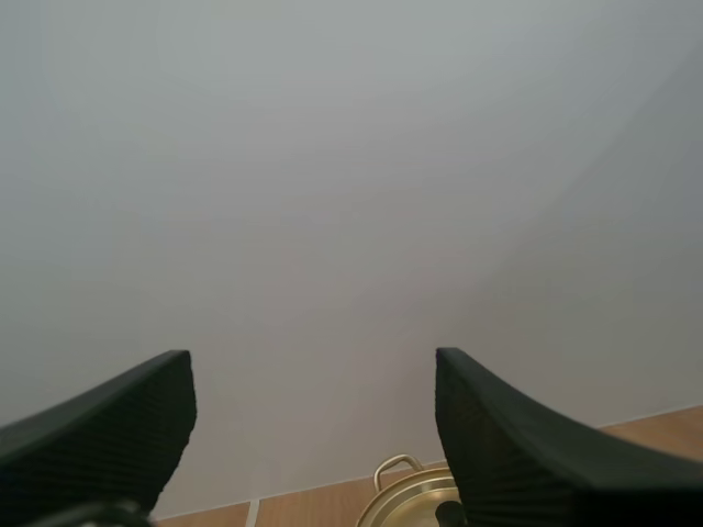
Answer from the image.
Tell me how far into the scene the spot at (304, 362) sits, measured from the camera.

I'd say 20.4 inches.

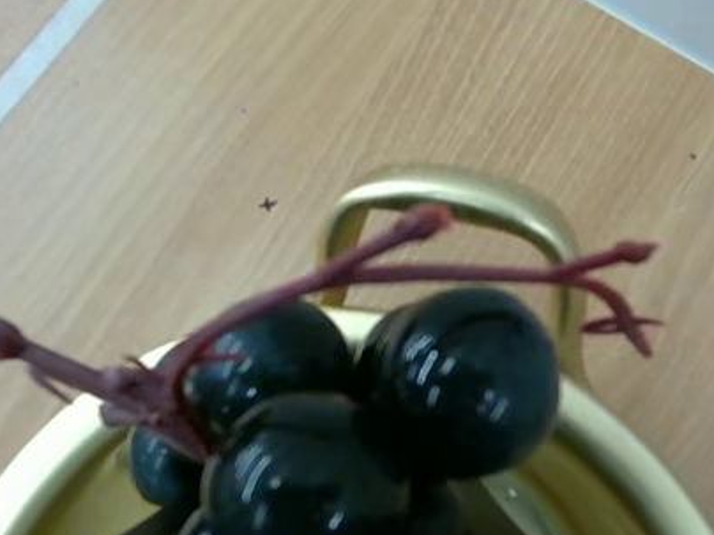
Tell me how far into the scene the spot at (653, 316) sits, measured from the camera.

I'd say 7.7 inches.

